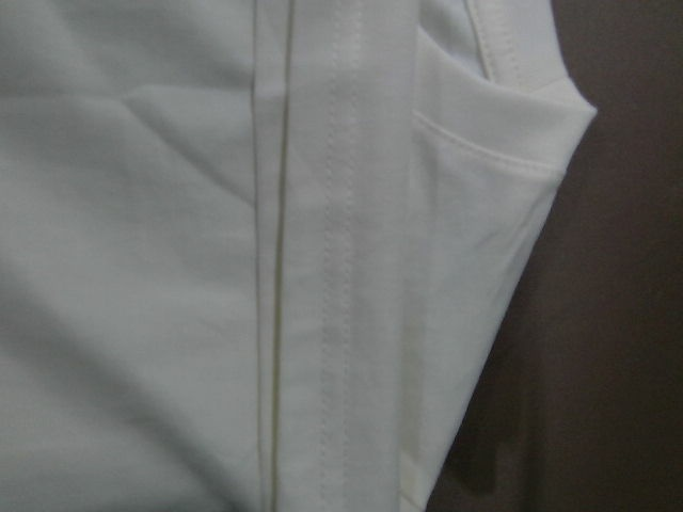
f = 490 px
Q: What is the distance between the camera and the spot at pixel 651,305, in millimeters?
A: 166
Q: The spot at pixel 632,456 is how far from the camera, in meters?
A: 0.166
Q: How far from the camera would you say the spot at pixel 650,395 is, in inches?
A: 6.6
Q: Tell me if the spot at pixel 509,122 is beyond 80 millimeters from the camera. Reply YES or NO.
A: YES
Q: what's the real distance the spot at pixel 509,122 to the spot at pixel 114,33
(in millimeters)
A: 122
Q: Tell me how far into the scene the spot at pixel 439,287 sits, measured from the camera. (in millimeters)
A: 157
